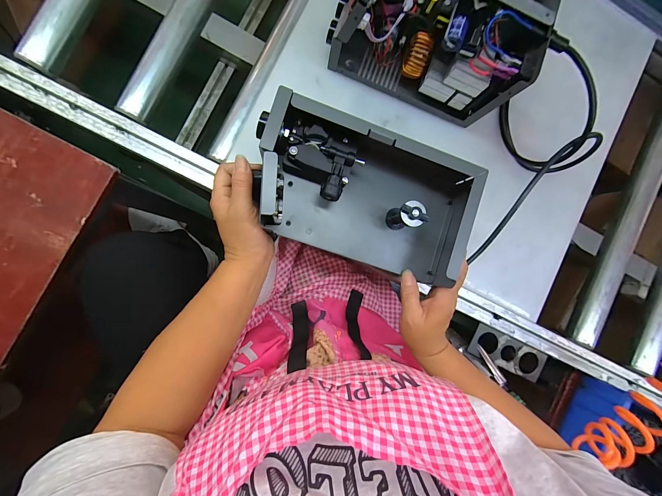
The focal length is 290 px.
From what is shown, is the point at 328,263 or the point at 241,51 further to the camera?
the point at 241,51

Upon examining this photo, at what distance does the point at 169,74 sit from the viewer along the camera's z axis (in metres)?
0.461

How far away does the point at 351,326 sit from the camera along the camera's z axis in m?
0.458

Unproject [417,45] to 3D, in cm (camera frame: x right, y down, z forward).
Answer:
(12.4, -29.0, 41.3)

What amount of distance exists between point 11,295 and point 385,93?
0.580 m

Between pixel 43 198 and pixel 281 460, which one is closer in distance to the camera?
pixel 281 460

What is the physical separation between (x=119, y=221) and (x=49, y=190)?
398 mm

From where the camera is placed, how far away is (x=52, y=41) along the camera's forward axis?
16.86 inches

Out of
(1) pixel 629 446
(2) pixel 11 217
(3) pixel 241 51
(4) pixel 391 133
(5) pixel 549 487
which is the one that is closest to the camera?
(5) pixel 549 487

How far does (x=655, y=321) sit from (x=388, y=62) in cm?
72.5

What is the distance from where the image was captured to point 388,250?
387mm

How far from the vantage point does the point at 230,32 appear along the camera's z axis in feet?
2.171

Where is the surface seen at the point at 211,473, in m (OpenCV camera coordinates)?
(-0.083, 0.158, 0.202)

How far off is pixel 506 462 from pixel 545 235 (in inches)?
16.63

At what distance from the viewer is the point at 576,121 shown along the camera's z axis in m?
0.433

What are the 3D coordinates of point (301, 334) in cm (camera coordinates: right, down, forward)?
(-4.2, 12.4, 41.4)

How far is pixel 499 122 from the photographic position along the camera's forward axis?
1.618 feet

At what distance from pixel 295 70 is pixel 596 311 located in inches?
27.61

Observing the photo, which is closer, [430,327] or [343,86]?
[430,327]

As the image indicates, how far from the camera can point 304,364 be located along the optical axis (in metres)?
0.350

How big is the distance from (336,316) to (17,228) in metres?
0.438

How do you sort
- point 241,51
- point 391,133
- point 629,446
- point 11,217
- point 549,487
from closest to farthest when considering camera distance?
point 549,487
point 391,133
point 11,217
point 629,446
point 241,51

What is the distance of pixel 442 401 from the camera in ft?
0.793
